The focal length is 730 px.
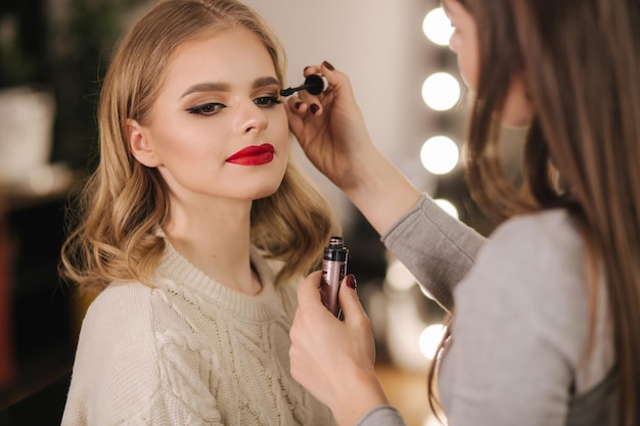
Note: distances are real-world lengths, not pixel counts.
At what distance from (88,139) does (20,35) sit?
593mm

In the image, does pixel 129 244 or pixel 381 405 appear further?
pixel 129 244

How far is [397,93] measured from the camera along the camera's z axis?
349cm

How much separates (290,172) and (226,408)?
51 cm

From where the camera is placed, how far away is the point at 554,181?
0.91m

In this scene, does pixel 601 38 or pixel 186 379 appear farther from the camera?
pixel 186 379

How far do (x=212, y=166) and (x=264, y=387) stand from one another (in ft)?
1.16

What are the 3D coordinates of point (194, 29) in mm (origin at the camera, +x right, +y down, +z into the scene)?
(-192, -283, 1128)

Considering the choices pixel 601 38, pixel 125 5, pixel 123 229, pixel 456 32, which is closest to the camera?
pixel 601 38

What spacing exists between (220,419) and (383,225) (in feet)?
1.35

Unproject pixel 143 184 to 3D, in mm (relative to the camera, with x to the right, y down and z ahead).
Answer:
(-295, -48, 1229)

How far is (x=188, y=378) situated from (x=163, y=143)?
0.37 meters

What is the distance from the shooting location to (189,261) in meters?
1.19

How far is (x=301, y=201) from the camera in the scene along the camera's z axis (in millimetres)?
1446

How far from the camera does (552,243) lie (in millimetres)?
714

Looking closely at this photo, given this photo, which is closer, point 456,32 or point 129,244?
point 456,32

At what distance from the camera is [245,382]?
112cm

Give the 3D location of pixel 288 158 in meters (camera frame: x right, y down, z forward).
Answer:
(-0.06, -0.10, 1.39)

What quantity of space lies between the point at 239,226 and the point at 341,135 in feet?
0.78

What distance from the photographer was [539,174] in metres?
0.83

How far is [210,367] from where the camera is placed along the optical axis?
1.08m

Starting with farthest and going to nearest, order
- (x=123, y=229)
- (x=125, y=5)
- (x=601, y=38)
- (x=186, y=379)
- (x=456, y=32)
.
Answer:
1. (x=125, y=5)
2. (x=123, y=229)
3. (x=186, y=379)
4. (x=456, y=32)
5. (x=601, y=38)

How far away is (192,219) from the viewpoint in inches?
47.9
